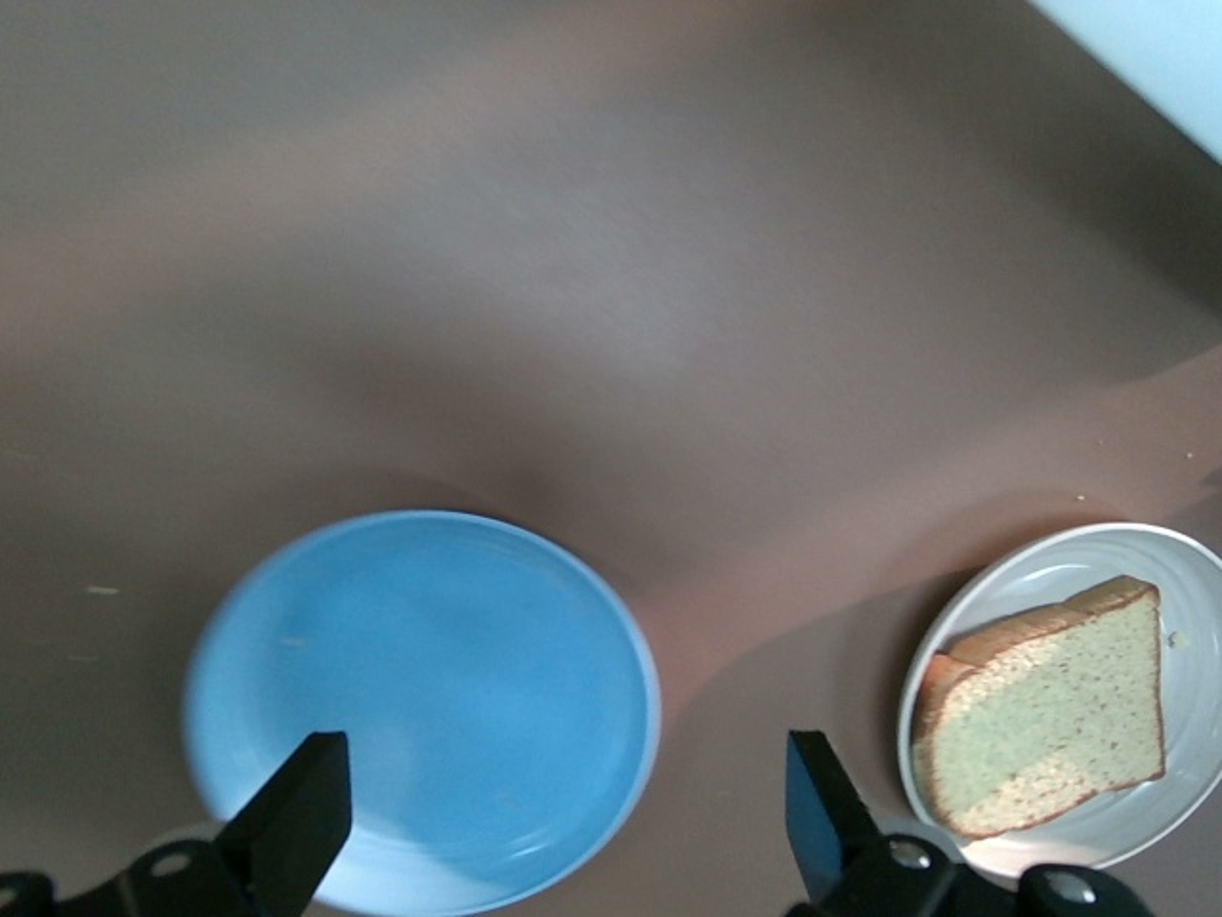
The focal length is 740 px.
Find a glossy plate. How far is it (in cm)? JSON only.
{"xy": [482, 669], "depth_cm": 34.4}
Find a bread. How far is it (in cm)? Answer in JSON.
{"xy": [1041, 707], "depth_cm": 36.5}
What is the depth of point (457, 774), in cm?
35.5
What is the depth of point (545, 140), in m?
0.300
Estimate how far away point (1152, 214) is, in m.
0.343
